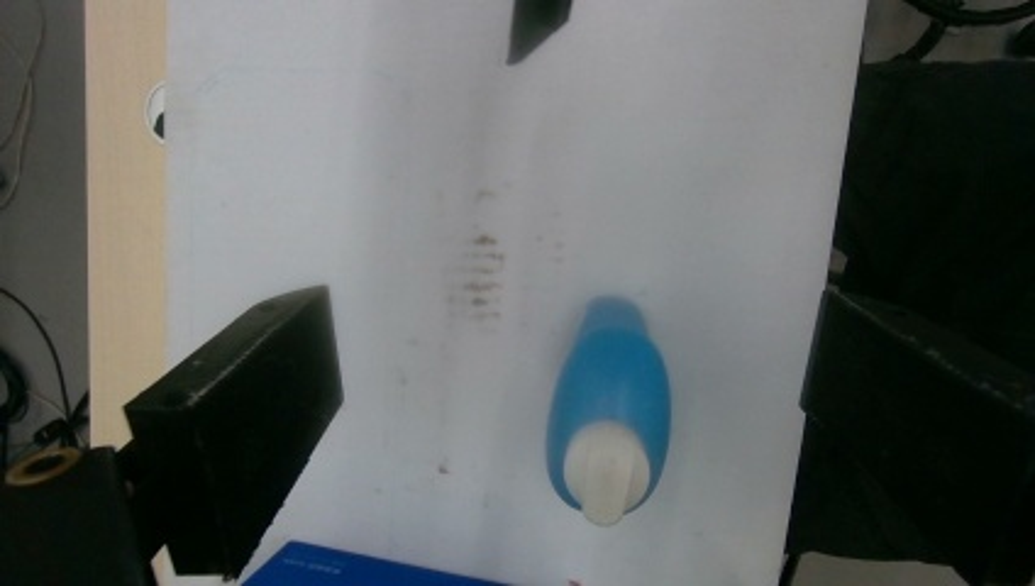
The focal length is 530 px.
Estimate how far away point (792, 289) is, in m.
0.362
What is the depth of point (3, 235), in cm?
140.2
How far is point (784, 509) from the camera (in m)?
0.378
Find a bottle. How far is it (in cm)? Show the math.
Position in the image: (611, 408)
Opposite edges: (550, 412), (670, 412)
Size in the image = 670 − 550 = 120 px
True size ≈ 5.1 cm
Depth = focal length × true size ÷ size in the image = 530 × 5.1 ÷ 120 = 22.5 cm
